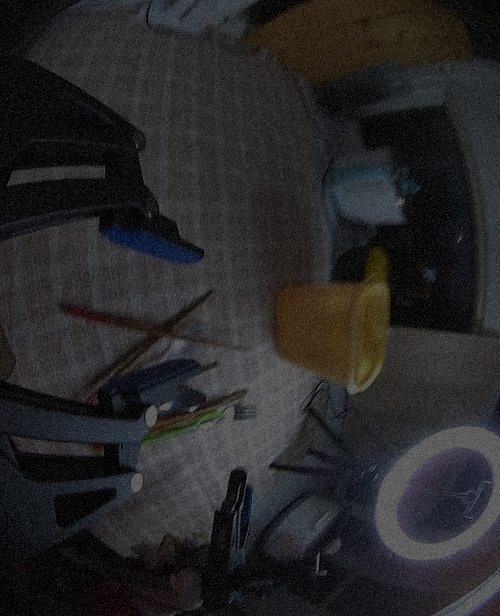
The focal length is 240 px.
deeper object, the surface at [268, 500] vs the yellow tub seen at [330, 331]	The surface at [268, 500]
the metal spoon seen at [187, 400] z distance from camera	268 mm
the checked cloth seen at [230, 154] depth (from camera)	290 mm
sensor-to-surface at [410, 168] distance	445 mm
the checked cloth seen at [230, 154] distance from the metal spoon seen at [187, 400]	340 mm
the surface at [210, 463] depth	309 mm
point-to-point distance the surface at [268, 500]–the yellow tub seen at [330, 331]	489 mm
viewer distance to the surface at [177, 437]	266 mm
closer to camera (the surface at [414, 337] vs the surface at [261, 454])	The surface at [261, 454]
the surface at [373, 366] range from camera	318 mm
